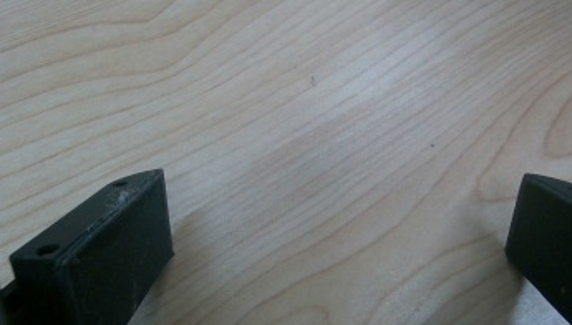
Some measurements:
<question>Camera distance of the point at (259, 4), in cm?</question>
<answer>14.0</answer>
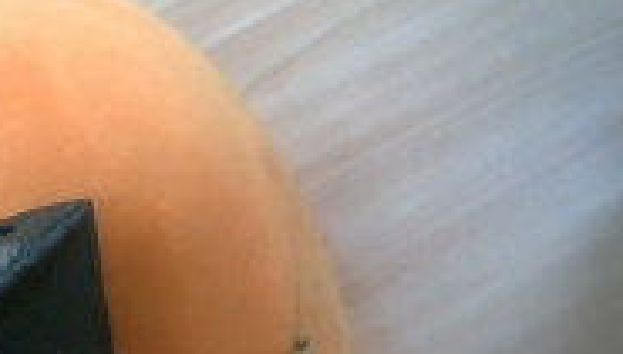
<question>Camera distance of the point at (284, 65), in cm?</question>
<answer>20.3</answer>
